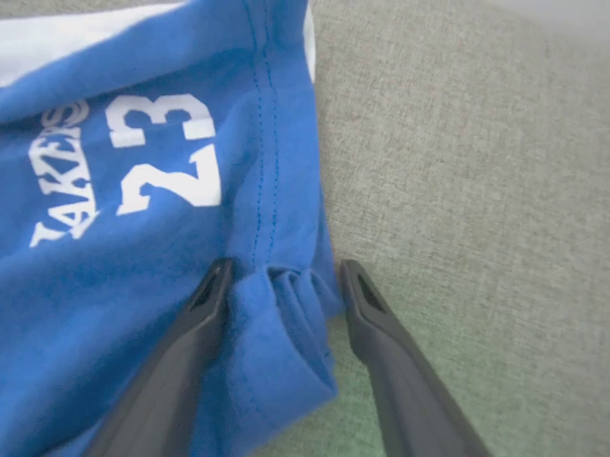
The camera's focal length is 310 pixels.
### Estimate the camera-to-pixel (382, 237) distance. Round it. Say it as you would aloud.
ten centimetres

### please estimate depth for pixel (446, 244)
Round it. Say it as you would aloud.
ten centimetres

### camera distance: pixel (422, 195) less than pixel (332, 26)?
yes

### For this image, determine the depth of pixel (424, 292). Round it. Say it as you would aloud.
ten centimetres

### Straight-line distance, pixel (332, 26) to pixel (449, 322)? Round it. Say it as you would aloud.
twelve centimetres

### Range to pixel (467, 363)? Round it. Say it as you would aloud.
nine centimetres

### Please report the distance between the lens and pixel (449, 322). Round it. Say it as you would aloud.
nine centimetres

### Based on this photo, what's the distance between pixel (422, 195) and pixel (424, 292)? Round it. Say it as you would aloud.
three centimetres

